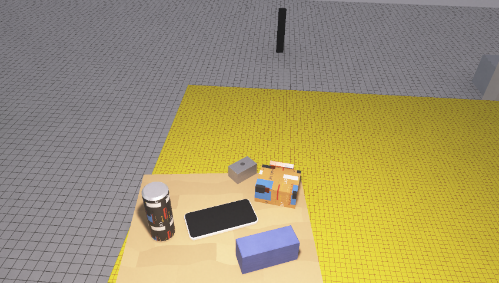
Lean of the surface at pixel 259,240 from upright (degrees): 90
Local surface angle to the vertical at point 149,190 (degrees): 90
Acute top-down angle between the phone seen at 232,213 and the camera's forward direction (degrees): 70
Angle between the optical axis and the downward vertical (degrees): 52
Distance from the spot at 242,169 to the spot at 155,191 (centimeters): 26.4
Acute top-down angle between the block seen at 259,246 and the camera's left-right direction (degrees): 18
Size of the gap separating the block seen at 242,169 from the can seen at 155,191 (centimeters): 19.6
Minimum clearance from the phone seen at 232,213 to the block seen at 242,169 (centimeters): 5.9
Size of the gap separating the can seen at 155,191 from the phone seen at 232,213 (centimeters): 2.5
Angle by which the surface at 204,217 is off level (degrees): 0
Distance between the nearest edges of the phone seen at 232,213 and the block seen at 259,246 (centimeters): 6.5
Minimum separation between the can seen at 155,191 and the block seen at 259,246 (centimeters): 14.5
